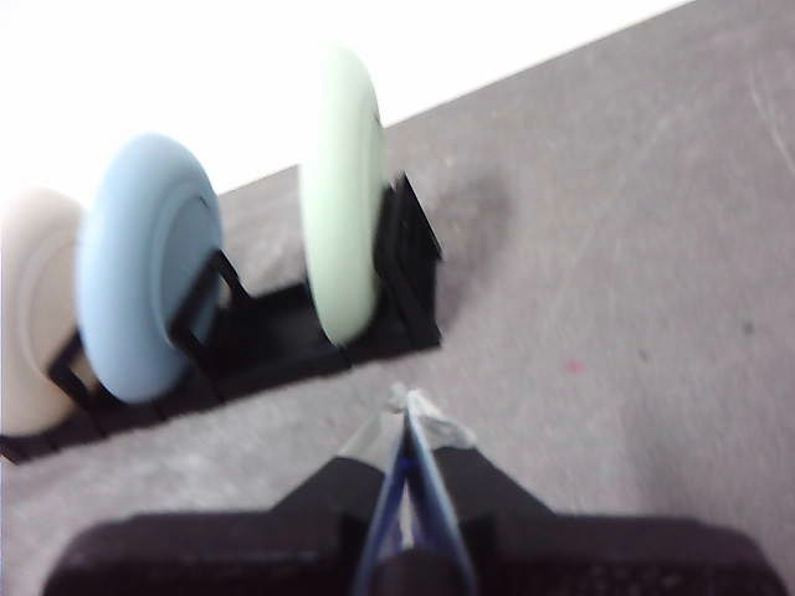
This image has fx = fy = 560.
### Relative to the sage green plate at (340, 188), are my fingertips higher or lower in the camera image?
In the camera image, the fingertips appear lower than the sage green plate at (340, 188).

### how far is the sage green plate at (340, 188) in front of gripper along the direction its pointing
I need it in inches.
Looks like 7.4 inches.

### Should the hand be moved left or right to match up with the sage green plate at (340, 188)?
The answer is left.

